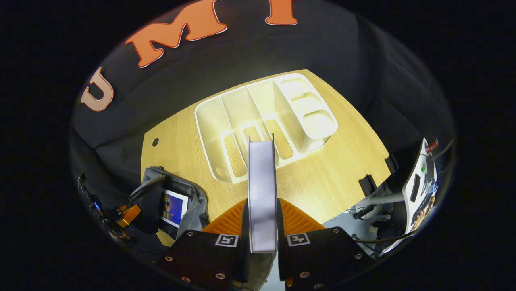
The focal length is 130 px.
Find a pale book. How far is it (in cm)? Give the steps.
Pixel: (261, 189)
Edge pixels: (247, 196), (277, 196)
Apparent size = 277 − 247 = 30 px
Actual size ≈ 3.4 cm
Depth = focal length × actual size / apparent size = 130 × 3.4 / 30 = 14.7 cm
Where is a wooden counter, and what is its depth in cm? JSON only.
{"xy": [322, 177], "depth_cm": 37.1}
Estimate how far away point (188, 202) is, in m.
0.373
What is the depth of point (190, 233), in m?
0.062
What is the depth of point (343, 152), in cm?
38.6
